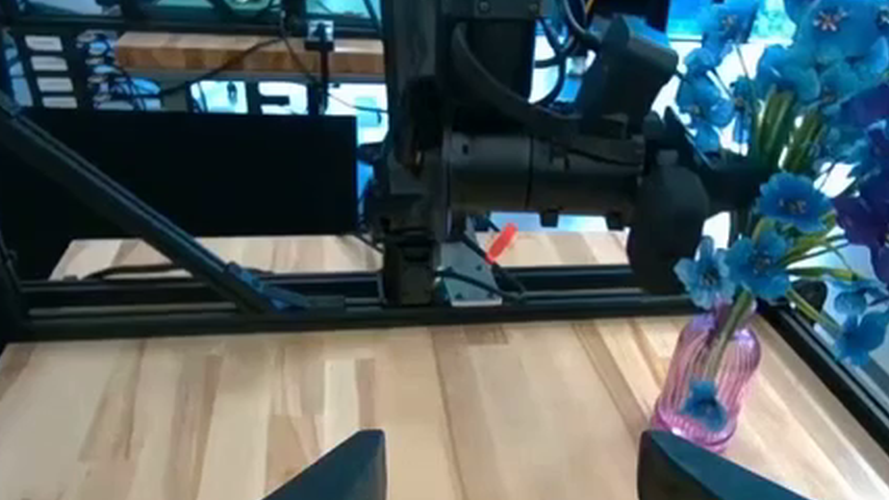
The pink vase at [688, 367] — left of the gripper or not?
No.
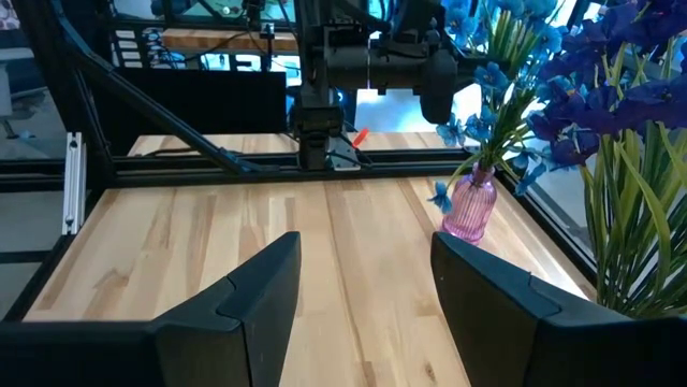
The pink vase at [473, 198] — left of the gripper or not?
No.
